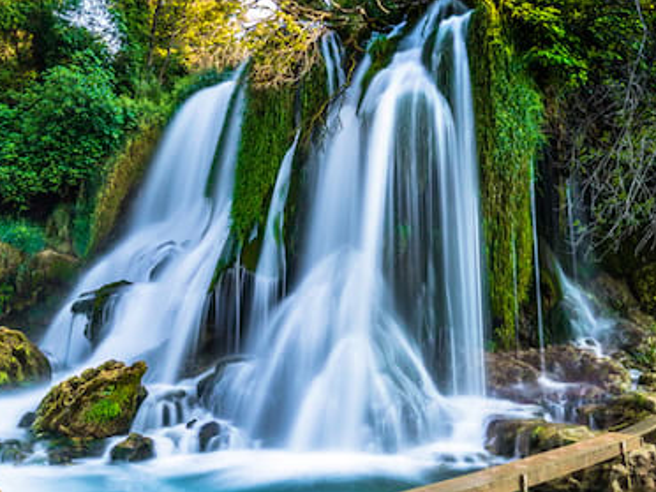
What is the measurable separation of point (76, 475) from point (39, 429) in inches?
59.8

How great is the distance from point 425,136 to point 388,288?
2588 mm

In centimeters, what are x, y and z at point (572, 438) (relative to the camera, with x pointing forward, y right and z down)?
(529, 243, 190)

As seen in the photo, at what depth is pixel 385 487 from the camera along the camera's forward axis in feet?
18.3

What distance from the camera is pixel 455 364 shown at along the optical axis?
25.8 ft

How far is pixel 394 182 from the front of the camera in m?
8.89

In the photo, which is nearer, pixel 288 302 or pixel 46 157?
pixel 288 302

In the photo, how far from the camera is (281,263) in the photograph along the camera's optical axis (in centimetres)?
944

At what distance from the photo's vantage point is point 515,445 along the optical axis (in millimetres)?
5886

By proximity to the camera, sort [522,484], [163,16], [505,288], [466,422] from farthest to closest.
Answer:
[163,16] → [505,288] → [466,422] → [522,484]

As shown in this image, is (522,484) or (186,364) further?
(186,364)

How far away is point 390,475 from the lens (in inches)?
233

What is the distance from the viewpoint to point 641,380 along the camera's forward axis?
7.56 metres

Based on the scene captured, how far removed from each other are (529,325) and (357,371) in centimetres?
317

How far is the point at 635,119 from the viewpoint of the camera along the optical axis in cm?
646

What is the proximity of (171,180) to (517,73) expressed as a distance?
848cm

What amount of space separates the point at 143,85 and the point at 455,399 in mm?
12744

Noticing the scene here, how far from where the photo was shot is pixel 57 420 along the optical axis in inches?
282

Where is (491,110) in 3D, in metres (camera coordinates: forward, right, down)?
(8.54, 2.66, -2.21)

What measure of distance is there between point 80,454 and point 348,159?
592 cm

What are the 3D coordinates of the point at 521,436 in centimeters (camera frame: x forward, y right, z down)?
(586, 212, 208)

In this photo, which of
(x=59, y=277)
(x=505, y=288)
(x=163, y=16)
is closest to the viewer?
(x=505, y=288)

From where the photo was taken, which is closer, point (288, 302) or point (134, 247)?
point (288, 302)
